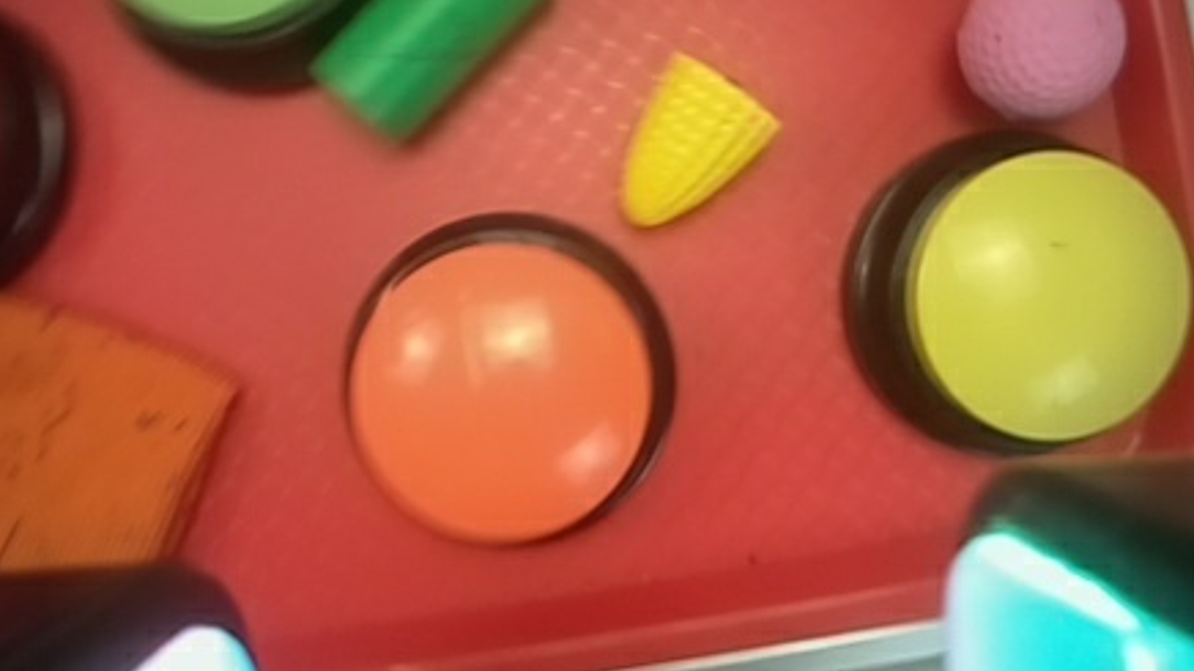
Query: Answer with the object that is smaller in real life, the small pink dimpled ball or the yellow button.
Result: the small pink dimpled ball
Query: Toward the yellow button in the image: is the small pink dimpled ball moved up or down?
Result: down
